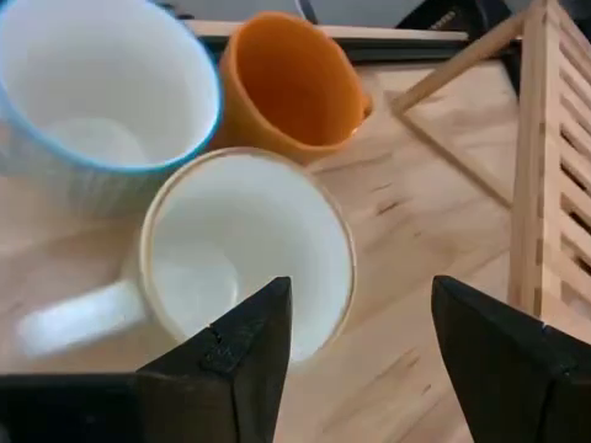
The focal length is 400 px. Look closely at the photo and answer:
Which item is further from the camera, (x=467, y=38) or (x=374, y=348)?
(x=467, y=38)

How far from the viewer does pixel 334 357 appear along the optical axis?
311 millimetres

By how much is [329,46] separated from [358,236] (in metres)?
0.169

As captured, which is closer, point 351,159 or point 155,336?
point 155,336

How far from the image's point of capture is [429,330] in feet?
1.234

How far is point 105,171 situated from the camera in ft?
0.534

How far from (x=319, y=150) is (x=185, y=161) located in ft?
0.277

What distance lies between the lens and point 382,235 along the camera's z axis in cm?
37.7

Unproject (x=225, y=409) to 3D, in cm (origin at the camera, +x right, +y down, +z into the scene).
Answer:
(-1.0, 2.6, 5.6)

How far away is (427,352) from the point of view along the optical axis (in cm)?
36.7

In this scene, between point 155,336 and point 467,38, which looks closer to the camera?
point 155,336

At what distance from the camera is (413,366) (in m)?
0.351

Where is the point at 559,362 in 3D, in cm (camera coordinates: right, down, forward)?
(4.1, 2.2, 5.7)

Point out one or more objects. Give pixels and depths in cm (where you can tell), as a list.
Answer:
- cream-white mug (241, 251)
- orange mug (296, 80): 26.6 cm

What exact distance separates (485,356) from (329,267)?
0.116 m

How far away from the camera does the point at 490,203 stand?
50.0 cm

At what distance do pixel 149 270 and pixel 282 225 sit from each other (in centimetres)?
7.3

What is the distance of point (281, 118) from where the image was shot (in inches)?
11.10
